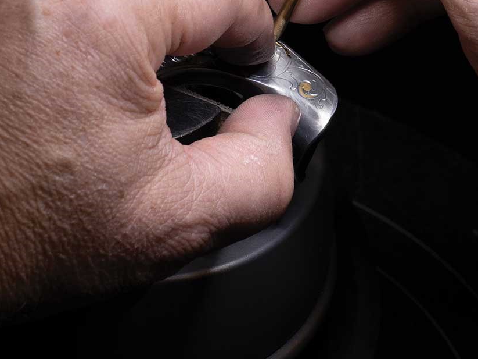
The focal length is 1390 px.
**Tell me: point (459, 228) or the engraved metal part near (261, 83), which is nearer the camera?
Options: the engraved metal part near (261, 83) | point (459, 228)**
the engraved metal part near (261, 83)

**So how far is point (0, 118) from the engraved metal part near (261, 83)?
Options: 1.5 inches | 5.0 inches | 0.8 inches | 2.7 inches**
2.7 inches

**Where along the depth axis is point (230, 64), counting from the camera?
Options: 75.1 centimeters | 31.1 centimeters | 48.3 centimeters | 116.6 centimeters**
31.1 centimeters

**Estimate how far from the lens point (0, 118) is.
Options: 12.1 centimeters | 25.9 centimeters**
25.9 centimeters

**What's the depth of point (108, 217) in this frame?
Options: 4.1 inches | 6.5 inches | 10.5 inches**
10.5 inches

